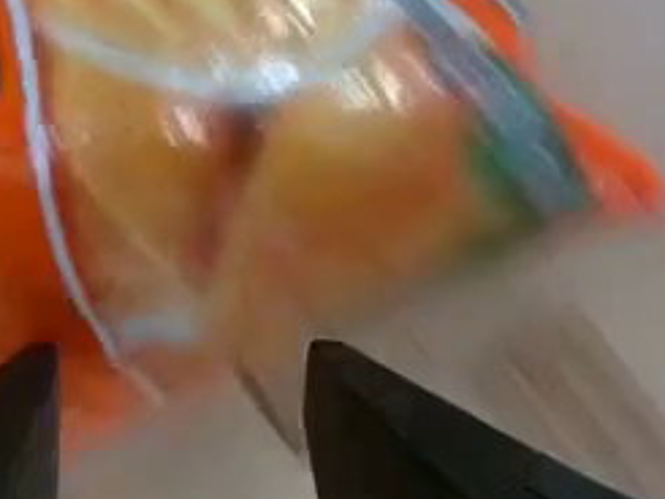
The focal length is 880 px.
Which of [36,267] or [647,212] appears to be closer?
[36,267]

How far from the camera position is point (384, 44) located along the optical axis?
9.5 cm

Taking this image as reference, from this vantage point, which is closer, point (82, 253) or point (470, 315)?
point (82, 253)

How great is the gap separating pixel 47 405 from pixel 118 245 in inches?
0.74

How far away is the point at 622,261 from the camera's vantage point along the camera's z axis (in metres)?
0.123

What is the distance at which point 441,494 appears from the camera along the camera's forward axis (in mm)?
75

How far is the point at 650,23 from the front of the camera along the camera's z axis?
0.390 ft

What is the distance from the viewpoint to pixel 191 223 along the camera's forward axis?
9.3 centimetres

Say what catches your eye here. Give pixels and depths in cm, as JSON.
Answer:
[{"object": "orange packet", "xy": [69, 80], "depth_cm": 8.8}]

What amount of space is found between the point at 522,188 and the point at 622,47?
31 mm

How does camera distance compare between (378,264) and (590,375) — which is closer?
(378,264)

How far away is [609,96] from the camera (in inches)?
4.73

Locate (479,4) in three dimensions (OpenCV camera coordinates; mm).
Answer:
(15, -27, 101)

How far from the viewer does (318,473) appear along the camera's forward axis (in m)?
0.103

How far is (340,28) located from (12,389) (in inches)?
1.97

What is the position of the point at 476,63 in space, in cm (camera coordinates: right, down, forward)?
(1.4, -1.9, 9.7)

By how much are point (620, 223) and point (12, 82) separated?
3.07 inches

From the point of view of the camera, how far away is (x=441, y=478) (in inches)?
2.97
